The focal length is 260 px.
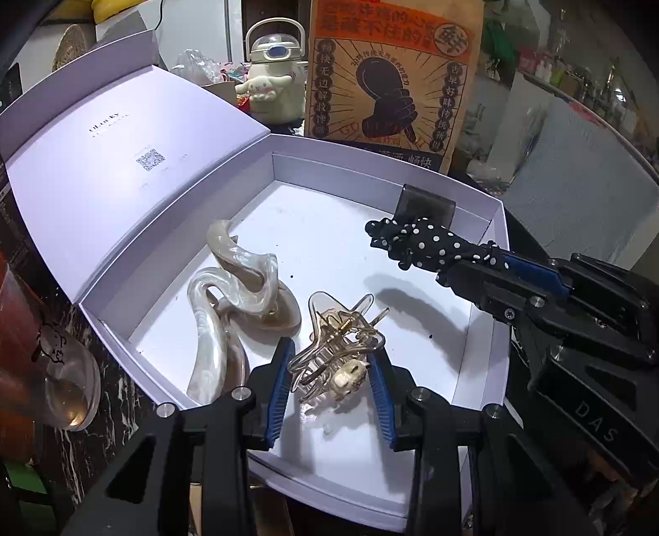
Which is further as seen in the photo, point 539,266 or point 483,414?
point 539,266

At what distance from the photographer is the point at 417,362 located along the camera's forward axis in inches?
5.63

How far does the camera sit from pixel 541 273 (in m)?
0.094

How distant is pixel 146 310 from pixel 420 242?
18.8 cm

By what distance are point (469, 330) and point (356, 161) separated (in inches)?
6.39

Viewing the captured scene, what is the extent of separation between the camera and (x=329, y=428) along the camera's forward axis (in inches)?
4.65

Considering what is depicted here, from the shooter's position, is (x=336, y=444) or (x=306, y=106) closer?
(x=336, y=444)

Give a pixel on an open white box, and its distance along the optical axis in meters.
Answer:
(479, 372), 0.111 meters

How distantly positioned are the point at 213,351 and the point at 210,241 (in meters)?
0.076

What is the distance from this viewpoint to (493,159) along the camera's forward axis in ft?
4.298

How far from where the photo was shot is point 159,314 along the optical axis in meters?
0.154

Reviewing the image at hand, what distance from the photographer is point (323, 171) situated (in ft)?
0.744

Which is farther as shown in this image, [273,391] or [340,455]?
[340,455]

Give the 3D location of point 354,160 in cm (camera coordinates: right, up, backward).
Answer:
(2.2, 9.3, -20.7)

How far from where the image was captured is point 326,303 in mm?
138

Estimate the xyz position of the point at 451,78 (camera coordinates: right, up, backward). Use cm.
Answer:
(10.8, 17.0, -16.2)

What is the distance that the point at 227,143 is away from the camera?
18.9cm

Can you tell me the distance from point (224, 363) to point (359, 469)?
0.295 feet
